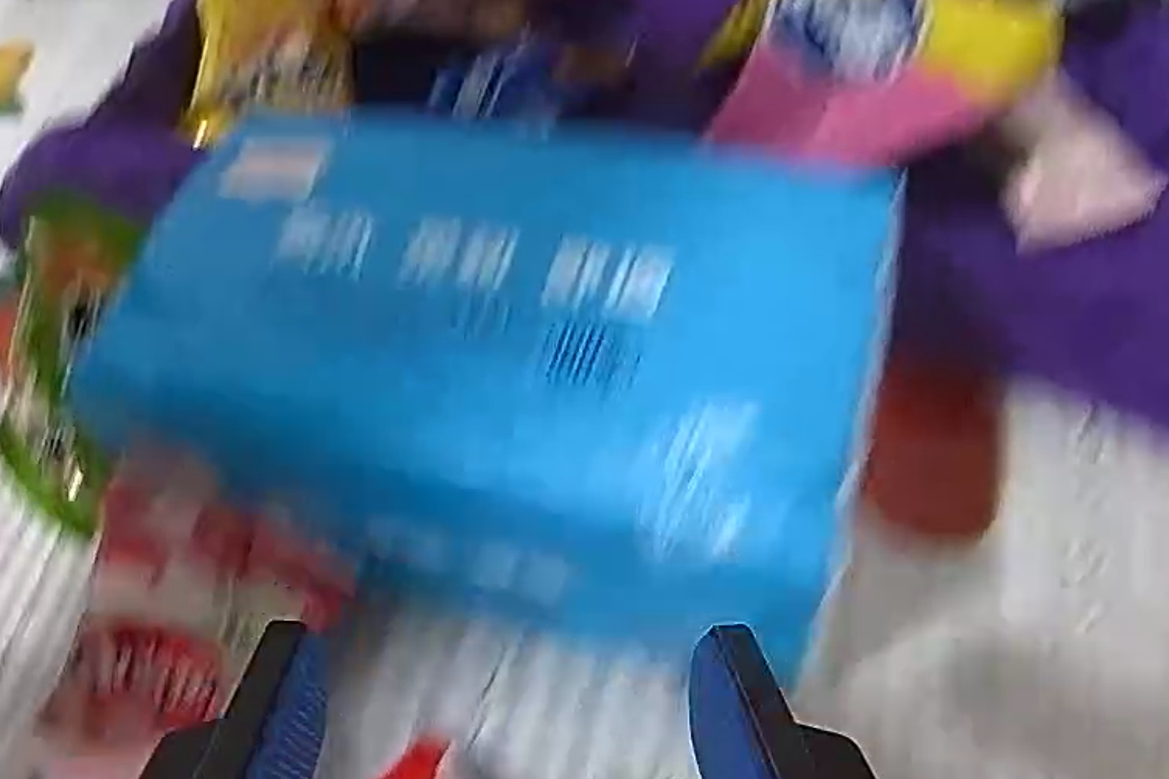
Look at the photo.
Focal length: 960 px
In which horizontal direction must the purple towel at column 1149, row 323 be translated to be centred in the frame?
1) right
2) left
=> 2
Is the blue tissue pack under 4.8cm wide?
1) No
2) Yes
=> 1
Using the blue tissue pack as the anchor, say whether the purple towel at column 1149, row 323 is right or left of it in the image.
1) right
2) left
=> 1
